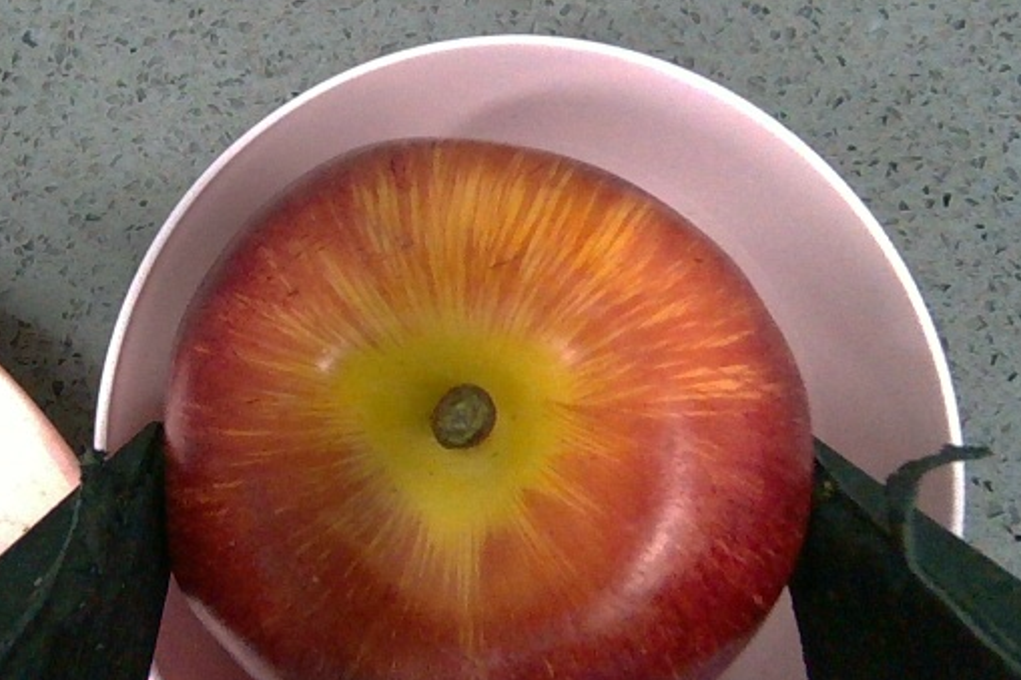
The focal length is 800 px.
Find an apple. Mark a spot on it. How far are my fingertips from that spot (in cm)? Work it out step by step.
Where the fingertips would meet: at (475, 457), depth ≈ 10.2 cm
Apple: at (486, 418), depth ≈ 8.0 cm
Forward = object depth - fingertip depth = 8.0 - 10.2 = -2.2 cm
Right of the fingertips ≈ -0.1 cm
Down from the fingertips ≈ -0.8 cm
Straight-line distance = √(forward² + right² + down²) = √((-2.2)² + (-0.1)² + (-0.8)²) = 2.3 cm
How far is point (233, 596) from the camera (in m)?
0.08
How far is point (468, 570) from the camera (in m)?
0.08
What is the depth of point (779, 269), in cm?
12.8
